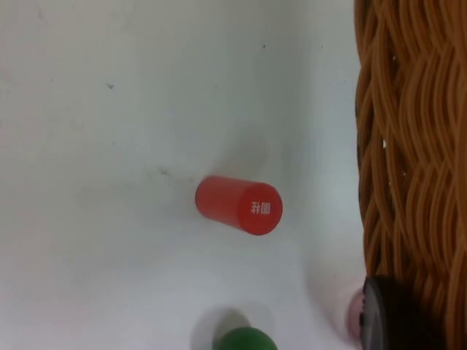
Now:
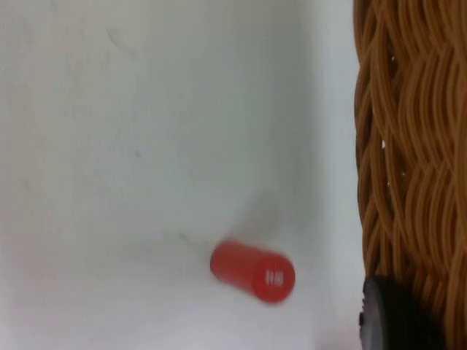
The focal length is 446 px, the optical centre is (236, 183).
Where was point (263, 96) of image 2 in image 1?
[243, 17]
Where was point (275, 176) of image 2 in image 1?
[259, 106]
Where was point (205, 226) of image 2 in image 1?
[187, 161]
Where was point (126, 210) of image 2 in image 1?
[100, 146]
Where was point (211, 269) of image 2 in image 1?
[196, 204]
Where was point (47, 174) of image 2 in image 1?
[9, 109]
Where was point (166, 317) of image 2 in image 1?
[151, 255]
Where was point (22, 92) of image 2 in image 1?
out of view
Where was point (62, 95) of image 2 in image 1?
[18, 19]
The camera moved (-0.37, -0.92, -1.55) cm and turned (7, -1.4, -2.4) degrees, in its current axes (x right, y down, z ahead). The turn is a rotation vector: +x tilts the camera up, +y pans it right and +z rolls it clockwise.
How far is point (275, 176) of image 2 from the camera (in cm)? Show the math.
Match in image 1: (259, 106)
Lens distortion: small
With the camera's turn undone = (259, 106) rotated by (-7, 1.4, 2.4) degrees = (272, 162)
Parallax in y = 162 − 176 = -14 px
Pixels from centre = 162 − 183 = -21 px
Depth = (focal length × move down − pixels from centre × move ahead) / parallax = (446 × (-0.92) − (-21) × (-1.55)) / (-14) = (-410.32 − 32.55) / (-14) = -442.87 / (-14) = 31.6 cm
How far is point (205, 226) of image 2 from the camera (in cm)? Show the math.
Match in image 1: (187, 161)
Lens distortion: small
With the camera's turn undone = (187, 161) rotated by (-7, 1.4, 2.4) degrees = (198, 214)
Parallax in y = 214 − 226 = -12 px
Pixels from centre = 214 − 183 = 31 px
Depth = (focal length × move down − pixels from centre × move ahead) / parallax = (446 × (-0.92) − 31 × (-1.55)) / (-12) = (-410.32 − (-48.05)) / (-12) = -362.27 / (-12) = 30.2 cm
